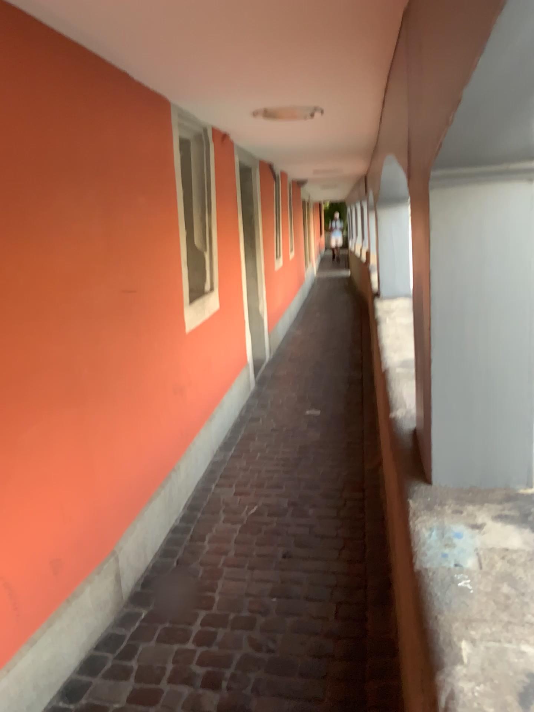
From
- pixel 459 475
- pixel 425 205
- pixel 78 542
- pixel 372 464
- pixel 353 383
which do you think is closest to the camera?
pixel 425 205

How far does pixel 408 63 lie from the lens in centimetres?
168

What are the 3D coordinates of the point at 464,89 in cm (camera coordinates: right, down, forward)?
(33, -44, 98)

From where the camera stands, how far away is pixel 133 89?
93.9 inches

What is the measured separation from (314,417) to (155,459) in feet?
5.69

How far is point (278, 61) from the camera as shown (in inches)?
86.7

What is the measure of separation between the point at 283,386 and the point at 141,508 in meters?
2.58

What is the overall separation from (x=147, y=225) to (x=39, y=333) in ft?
3.26

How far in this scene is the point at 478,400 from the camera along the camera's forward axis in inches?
63.4

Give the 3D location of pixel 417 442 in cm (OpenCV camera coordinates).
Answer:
(49, 29, 192)

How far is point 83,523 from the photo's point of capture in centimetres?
196

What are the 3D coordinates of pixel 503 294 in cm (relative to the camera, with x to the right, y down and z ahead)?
(62, -15, 154)

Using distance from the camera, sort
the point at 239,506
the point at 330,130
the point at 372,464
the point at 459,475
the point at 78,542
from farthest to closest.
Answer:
the point at 330,130
the point at 372,464
the point at 239,506
the point at 78,542
the point at 459,475

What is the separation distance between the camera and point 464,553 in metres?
1.33

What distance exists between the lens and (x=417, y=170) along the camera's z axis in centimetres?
160

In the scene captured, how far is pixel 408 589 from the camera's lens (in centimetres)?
137

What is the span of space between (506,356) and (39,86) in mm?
1516

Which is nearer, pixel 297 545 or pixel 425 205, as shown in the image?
pixel 425 205

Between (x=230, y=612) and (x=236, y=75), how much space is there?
2061 millimetres

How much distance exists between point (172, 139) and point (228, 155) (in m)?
1.29

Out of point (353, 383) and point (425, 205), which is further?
point (353, 383)

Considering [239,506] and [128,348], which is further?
[239,506]

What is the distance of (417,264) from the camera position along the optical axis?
1634mm
